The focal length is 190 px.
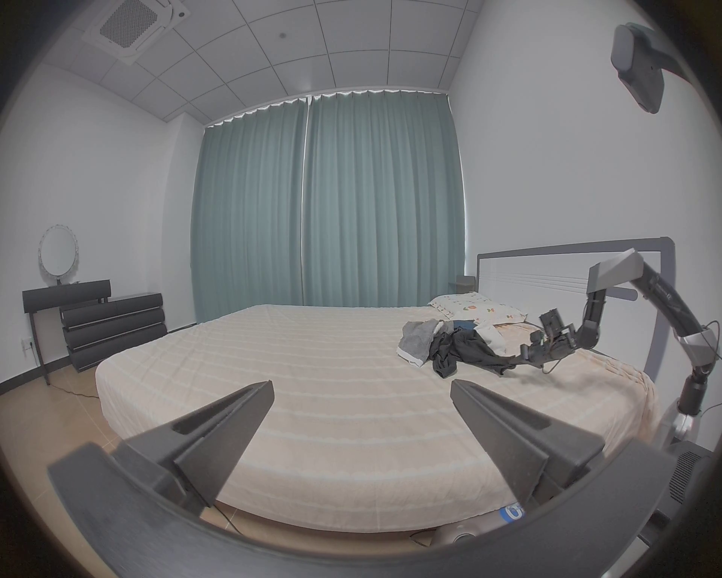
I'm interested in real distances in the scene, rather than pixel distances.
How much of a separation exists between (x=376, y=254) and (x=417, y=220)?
55.1 centimetres

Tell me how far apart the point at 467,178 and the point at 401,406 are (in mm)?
2112

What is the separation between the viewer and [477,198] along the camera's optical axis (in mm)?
1525

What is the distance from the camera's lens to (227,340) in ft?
2.688

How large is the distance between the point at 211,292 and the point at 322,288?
59.11 inches

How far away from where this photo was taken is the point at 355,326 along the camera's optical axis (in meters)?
1.101

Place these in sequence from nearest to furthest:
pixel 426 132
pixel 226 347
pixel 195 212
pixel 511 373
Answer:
pixel 511 373, pixel 226 347, pixel 426 132, pixel 195 212

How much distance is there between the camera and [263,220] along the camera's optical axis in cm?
197.2

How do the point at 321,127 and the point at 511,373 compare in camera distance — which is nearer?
the point at 511,373

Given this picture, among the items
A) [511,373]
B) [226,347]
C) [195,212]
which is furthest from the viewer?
[195,212]

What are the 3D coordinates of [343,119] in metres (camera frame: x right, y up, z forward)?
(-0.190, 1.918, 1.780)

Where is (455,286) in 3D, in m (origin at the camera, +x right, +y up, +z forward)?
(0.986, 0.027, 1.892)

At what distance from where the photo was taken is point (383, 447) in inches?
12.19

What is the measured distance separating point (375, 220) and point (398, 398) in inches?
68.52

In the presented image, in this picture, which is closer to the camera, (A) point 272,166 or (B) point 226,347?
(B) point 226,347

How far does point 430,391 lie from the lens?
1.592 ft

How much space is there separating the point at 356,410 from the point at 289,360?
1.161ft

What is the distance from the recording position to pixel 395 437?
33.4cm

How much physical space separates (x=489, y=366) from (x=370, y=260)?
153.4 cm

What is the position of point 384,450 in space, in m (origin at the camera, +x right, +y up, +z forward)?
(0.046, -0.306, 0.303)

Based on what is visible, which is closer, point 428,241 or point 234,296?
point 428,241

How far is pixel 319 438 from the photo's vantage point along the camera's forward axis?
1.091 ft

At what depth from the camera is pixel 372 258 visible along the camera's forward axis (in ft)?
6.408
